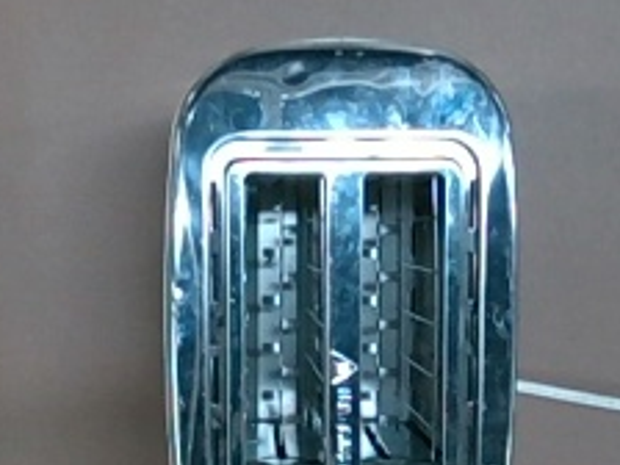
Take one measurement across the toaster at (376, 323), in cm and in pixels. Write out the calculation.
Actual size ≈ 15.4 cm
Edge pixels: (167, 323), (513, 323)
Size in pixels = 513 − 167 = 346 px
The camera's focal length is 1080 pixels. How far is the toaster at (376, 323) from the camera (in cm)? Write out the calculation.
Distance = focal length × actual size ÷ size in pixels = 1080 × 15.4 ÷ 346 = 48.1 cm
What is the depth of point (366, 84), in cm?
46.3
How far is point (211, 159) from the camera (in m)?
0.465
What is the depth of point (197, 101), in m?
0.467
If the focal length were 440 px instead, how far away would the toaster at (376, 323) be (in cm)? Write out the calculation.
Distance = focal length × actual size ÷ size in pixels = 440 × 15.4 ÷ 346 = 19.6 cm
